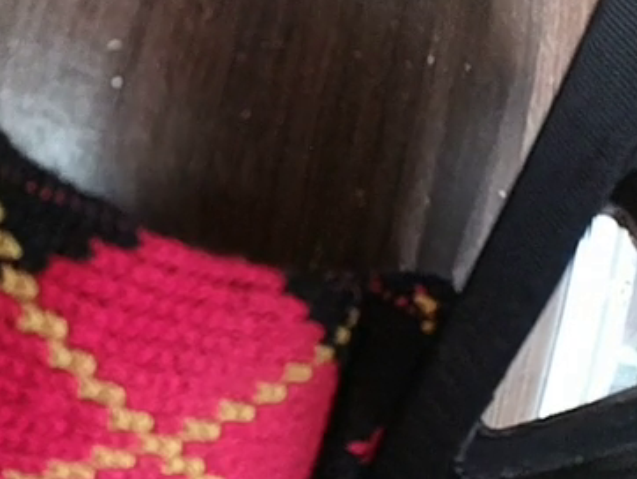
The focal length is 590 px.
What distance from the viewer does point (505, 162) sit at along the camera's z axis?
0.13m

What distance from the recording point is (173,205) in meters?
0.06

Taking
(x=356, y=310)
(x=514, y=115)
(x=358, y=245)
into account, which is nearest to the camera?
(x=356, y=310)

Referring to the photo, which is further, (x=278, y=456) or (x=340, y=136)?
(x=340, y=136)

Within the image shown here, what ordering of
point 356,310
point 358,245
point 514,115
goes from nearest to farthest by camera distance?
point 356,310
point 358,245
point 514,115

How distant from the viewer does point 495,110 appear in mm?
117

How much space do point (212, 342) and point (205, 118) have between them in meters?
0.02

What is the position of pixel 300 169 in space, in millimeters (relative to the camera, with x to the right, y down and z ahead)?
(-2, -9, 73)

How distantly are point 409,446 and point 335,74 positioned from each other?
0.05 meters

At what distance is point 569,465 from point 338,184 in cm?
4.7

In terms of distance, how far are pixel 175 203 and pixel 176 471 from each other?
26 mm

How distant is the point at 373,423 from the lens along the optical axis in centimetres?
7.1

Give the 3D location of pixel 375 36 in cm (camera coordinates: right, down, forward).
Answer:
(0.8, -2.9, 8.1)

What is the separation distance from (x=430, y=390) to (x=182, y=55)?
0.05 meters

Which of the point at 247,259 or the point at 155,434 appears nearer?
the point at 155,434

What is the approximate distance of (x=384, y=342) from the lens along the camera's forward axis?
0.07 meters

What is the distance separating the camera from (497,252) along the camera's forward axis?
0.06 meters

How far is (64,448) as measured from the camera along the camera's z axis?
1.61 inches

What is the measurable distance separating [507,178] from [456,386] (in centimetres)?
7.4

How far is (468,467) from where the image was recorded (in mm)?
69

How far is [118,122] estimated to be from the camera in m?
0.05

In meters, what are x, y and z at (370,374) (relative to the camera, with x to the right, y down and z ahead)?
(0.006, 0.016, 0.070)

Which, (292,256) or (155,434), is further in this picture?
(292,256)
